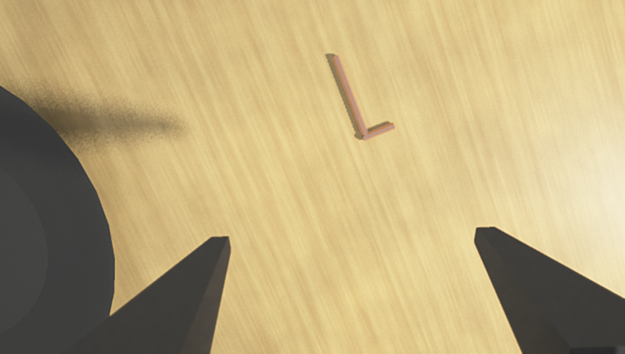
Operator: How far from the camera would you say the spot at 125,236 is? Round it.
Robot: ~25 centimetres.
Operator: Find the depth of the hex key seen at 355,105. Round it.
Robot: ~23 centimetres.
Operator: At what distance from the camera does the spot at 99,88 appear? Round it.
Robot: ~23 centimetres.
